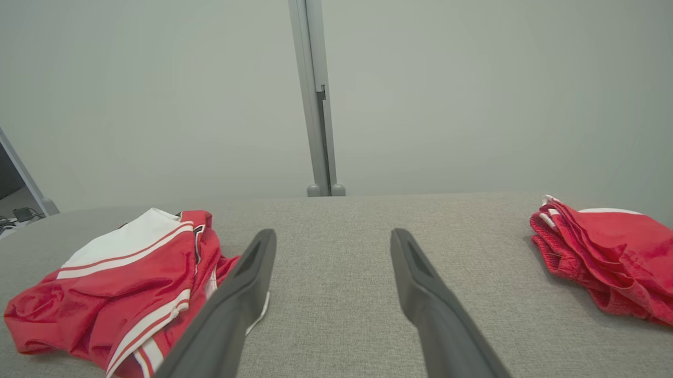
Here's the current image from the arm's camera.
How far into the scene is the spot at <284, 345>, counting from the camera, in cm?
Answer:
It's roughly 22.8cm from the lens.
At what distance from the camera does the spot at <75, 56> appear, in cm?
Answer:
Somewhere near 71.5cm.
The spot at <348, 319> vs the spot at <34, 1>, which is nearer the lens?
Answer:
The spot at <348, 319> sits closer.
